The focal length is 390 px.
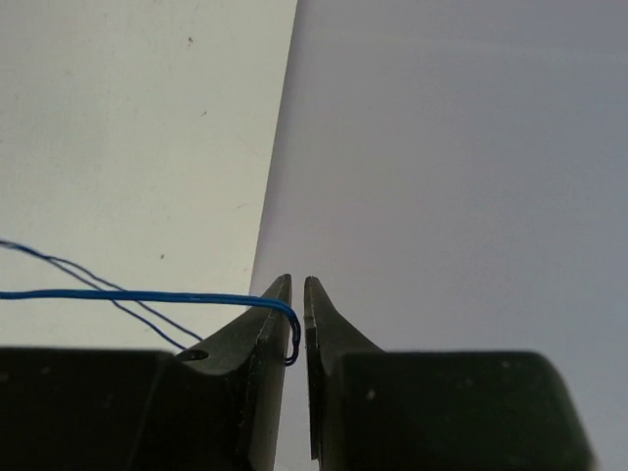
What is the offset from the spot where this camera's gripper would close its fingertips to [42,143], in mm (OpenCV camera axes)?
(-255, -110, 215)

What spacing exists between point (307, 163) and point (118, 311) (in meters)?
0.370

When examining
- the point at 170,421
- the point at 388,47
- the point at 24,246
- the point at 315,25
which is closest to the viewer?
the point at 170,421

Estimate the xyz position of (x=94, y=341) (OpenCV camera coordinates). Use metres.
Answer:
(-0.279, 0.128, 0.484)

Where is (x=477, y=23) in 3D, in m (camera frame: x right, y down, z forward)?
(0.215, -0.288, 0.501)

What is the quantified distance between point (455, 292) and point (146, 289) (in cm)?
44.4

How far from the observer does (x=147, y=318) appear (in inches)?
21.62

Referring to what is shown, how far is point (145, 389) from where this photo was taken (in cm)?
3.2

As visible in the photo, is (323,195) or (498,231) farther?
(323,195)

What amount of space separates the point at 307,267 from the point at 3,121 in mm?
469

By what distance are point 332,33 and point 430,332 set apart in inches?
19.46

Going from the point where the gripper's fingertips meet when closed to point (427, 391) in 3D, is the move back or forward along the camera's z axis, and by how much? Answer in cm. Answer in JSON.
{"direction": "back", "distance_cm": 11.6}

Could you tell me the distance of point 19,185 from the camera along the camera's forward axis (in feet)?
1.178

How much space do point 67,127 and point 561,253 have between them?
1.944ft

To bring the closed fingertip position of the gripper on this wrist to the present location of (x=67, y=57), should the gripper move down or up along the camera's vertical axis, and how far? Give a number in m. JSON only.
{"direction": "up", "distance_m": 0.191}

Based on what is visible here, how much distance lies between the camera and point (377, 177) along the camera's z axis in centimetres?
60.3

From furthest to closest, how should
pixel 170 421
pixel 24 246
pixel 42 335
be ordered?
pixel 42 335
pixel 24 246
pixel 170 421

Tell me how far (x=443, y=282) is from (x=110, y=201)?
0.463 metres

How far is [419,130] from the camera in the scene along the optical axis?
560mm

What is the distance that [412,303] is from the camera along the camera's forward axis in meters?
0.605

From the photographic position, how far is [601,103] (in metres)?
0.450

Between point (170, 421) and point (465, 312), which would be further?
point (465, 312)

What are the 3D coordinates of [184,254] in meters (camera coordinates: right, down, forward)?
(-0.193, 0.020, 0.573)

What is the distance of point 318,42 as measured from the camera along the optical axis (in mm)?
619

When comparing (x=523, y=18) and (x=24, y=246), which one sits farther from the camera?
(x=523, y=18)

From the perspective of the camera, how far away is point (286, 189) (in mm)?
691

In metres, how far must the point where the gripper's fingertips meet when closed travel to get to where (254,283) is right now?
0.625
